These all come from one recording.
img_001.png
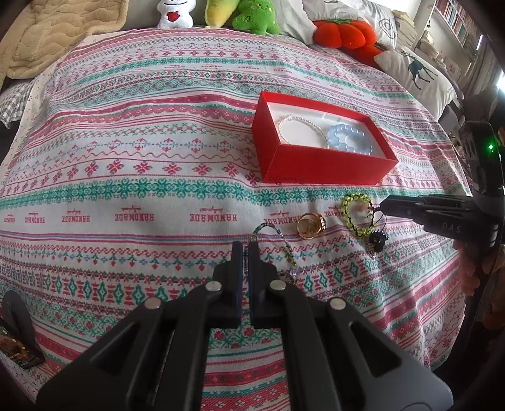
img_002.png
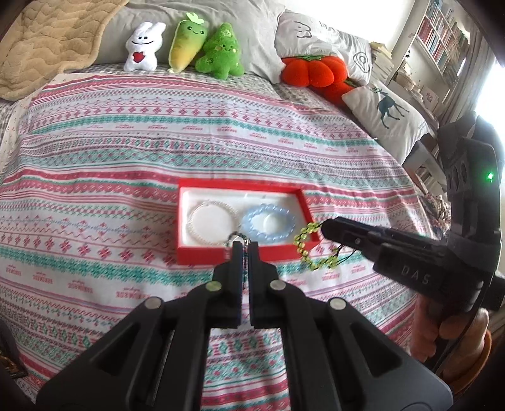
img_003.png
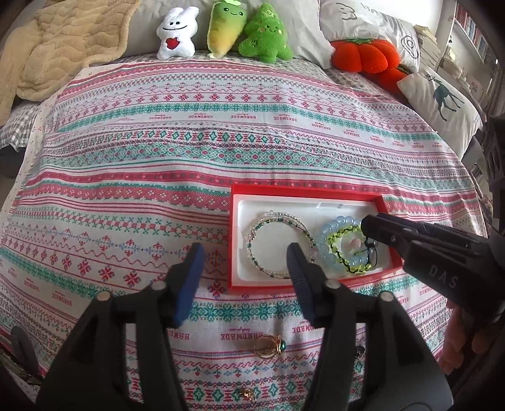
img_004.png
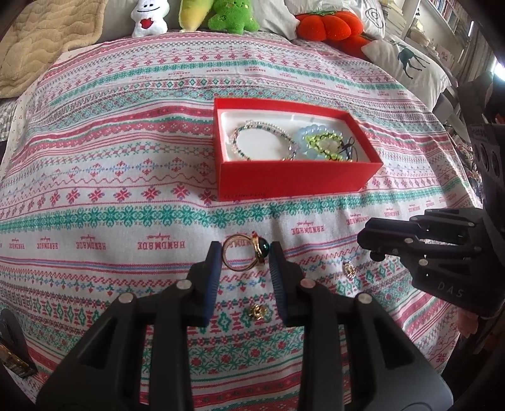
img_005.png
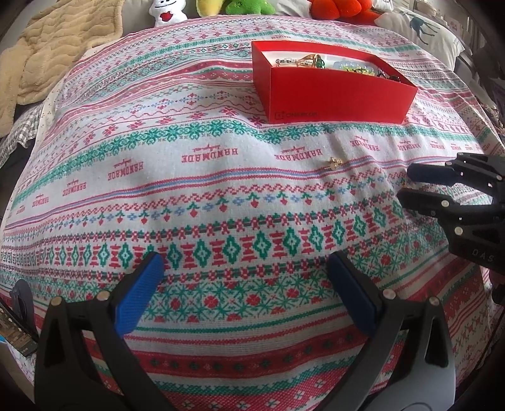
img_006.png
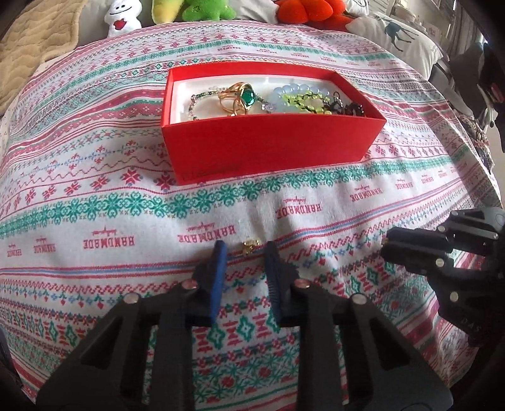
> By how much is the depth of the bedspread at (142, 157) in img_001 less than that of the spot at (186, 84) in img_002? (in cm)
22.4cm
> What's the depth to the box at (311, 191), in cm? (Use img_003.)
18.3cm
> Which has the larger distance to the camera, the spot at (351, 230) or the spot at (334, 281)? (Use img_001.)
the spot at (351, 230)
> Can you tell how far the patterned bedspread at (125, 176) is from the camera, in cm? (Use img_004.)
16.2cm
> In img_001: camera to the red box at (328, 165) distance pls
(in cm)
18.4cm
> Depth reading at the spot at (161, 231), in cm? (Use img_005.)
11.3cm
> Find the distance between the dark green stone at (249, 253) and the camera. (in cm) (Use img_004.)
16.4cm
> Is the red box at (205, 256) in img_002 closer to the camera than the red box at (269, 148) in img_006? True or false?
false
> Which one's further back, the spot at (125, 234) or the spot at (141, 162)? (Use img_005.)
the spot at (141, 162)
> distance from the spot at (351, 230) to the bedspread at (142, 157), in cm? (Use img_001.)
23.4cm
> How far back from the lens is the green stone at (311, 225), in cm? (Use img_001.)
18.7cm
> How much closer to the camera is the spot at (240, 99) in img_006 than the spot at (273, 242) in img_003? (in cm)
4.2cm
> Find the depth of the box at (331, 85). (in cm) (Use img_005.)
13.1cm
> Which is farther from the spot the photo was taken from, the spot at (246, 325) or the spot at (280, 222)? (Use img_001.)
the spot at (280, 222)
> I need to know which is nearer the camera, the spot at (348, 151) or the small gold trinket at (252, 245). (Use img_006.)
the small gold trinket at (252, 245)
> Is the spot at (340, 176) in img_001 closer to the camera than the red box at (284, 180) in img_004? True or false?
false
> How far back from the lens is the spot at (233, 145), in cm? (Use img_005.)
13.7cm
